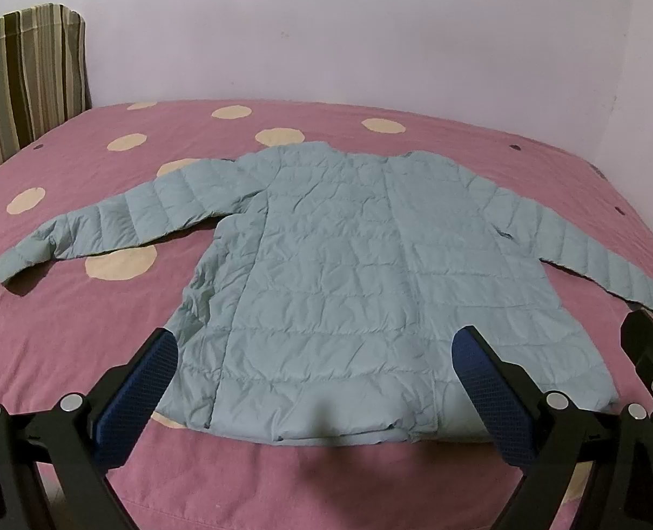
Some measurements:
Q1. How far is the spot at pixel (387, 319) to the spot at pixel (489, 56), in cm?
A1. 87.6 cm

Q2. 93 cm — is the spot at pixel (351, 265) closer than that to the camera? (Y/N)
A2. Y

Q3. How do the jacket near (369, 279) and the bed near (315, 510) compare, which is closer to the camera?
A3. the bed

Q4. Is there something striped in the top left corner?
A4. Yes

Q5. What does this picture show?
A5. A pale blue-grey quilted jacket lies spread out with its sleeves outstretched on a pink spotted bed, with black gripper fingers at the lower edges and a striped object in the top left corner.

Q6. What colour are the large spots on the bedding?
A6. Cream or pale yellow

Q7. Estimate, in the real 3D scene, the distance from the jacket near (369, 279) to the bed near (315, 510). In cm, please.
A7. 23.8 cm

